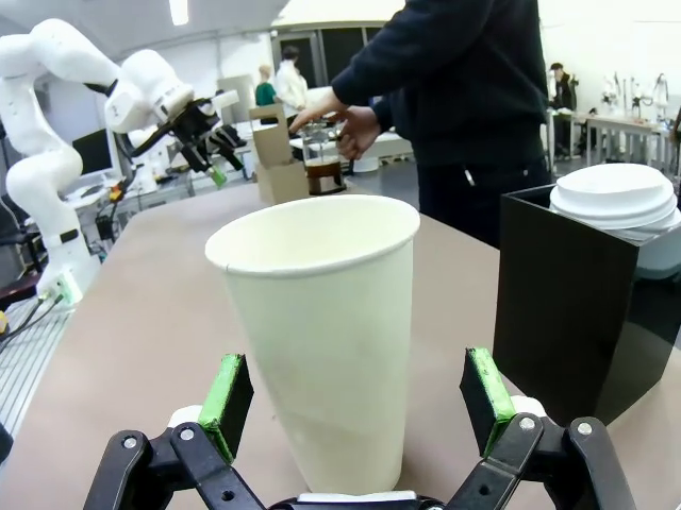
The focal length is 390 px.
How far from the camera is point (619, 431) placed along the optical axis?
0.660 feet

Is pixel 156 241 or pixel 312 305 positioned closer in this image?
pixel 312 305

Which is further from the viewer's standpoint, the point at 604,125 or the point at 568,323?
the point at 604,125

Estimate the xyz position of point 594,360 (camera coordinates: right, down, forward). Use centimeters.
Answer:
(14.7, 5.6, 18.6)

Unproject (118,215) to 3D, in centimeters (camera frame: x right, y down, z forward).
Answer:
(-139.6, -30.9, 217.0)

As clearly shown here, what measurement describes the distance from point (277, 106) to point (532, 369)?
2.540 feet

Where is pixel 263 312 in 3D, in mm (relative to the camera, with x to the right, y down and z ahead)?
(-27, 17, 134)

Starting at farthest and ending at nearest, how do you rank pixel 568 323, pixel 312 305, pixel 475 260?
pixel 475 260
pixel 568 323
pixel 312 305

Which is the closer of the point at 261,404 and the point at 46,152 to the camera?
the point at 261,404

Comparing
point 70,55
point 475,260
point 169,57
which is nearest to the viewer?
point 475,260

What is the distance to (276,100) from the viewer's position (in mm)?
4351

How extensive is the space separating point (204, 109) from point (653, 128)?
462.2 cm

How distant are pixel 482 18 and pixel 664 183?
0.505 meters

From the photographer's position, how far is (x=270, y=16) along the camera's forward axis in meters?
5.112

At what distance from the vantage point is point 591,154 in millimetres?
4361

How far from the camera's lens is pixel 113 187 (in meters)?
2.409

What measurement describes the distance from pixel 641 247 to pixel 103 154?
342.5cm

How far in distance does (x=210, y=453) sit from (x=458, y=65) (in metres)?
0.701

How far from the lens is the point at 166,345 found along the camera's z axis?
39.0cm

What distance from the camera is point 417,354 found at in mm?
326

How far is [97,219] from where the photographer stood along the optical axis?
6.891 ft

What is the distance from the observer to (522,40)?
575mm

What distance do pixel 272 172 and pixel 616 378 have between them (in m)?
0.734
